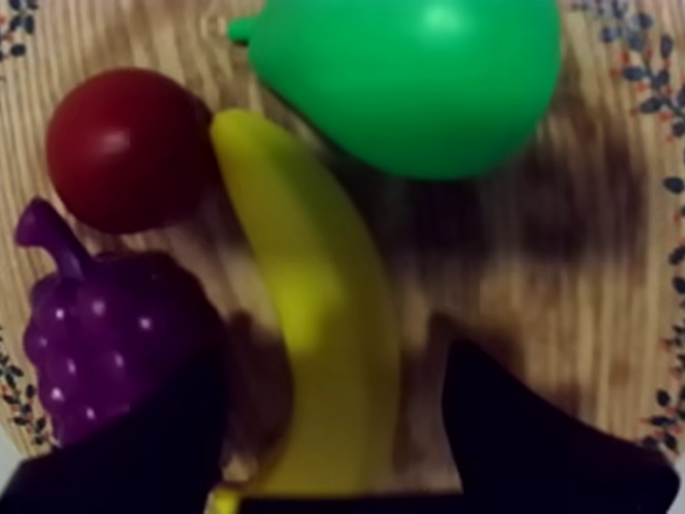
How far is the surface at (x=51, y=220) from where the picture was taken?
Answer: 14.1 cm
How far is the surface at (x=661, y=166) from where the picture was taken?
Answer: 15.1 cm
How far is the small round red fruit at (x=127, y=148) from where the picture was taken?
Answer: 13.2 cm
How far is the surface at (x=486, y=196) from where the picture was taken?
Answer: 16.9 cm
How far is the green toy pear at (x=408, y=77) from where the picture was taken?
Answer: 10.8 cm
